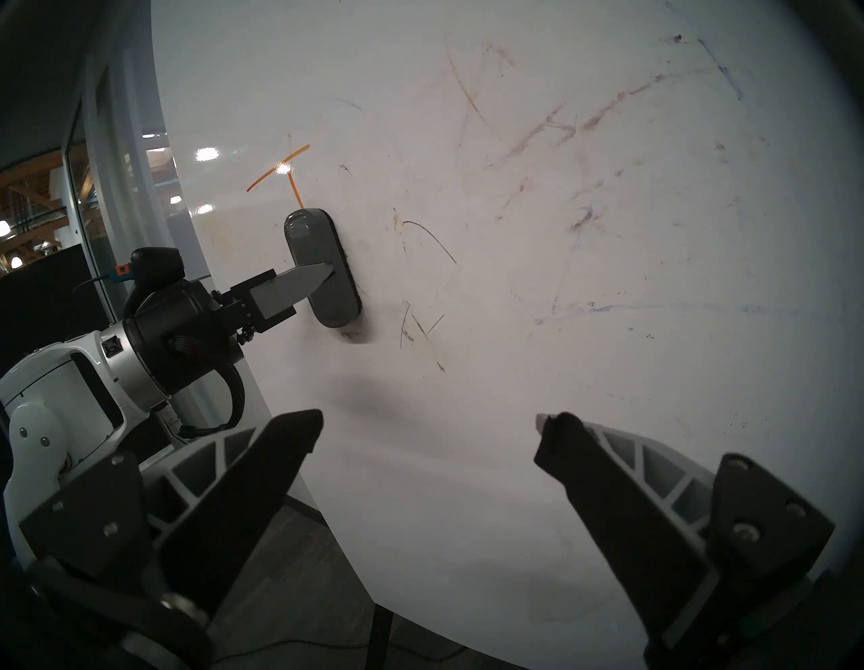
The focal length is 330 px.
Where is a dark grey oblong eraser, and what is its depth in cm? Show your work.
Pixel: (310, 231)
Edges: (302, 209), (343, 326)
Size in the image = √((343 - 302)² + (326 - 209)²) = 124 px
Physical size ≈ 12.3 cm
Distance = focal length · physical size / size in the image = 330 · 12.3 / 124 = 32.7 cm
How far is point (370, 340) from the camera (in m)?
0.367
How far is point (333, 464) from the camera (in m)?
0.540
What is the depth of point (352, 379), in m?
0.413
